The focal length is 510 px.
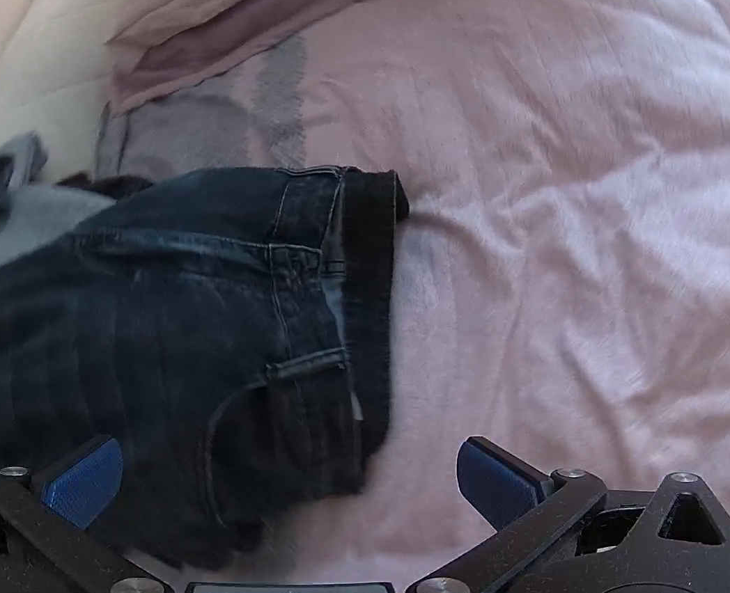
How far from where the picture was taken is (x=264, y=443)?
33.8cm

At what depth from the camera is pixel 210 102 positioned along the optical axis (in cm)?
62.3

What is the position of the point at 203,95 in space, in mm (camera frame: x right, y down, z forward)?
(-208, -272, 632)

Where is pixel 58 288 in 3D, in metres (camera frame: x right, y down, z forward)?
(-0.221, -0.007, 0.329)

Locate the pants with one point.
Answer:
[152,323]

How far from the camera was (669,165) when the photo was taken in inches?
13.75

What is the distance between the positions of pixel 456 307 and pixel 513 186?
11.3cm

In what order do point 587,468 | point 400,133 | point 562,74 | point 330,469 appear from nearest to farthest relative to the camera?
1. point 587,468
2. point 330,469
3. point 562,74
4. point 400,133

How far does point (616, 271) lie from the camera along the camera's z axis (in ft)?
1.153

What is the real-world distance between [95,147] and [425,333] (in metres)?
0.599

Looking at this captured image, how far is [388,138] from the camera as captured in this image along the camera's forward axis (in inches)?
19.08

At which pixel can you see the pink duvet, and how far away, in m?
(604, 251), 0.362 m

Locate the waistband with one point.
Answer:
(359, 266)

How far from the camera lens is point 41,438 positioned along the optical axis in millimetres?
295

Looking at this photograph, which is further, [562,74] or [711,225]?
[562,74]

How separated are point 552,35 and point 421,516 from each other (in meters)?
0.434

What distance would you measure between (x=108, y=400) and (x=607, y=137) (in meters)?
0.426

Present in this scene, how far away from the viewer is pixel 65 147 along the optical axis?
2.207 feet

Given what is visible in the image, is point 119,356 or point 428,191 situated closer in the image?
point 119,356

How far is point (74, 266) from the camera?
34.0 centimetres
